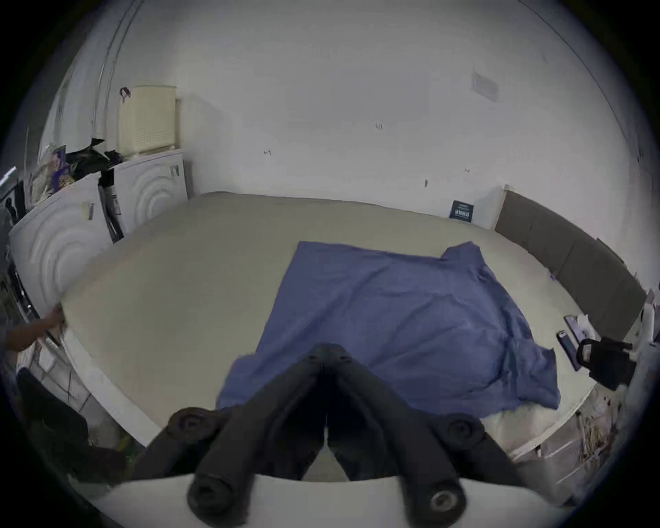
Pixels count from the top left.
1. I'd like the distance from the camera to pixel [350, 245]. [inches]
22.2 inches
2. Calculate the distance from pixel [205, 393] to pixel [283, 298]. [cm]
23.0 centimetres
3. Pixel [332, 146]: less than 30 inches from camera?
nope
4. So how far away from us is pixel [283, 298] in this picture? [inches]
14.9 inches
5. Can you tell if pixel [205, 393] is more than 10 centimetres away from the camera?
yep
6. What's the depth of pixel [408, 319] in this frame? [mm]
349 millimetres
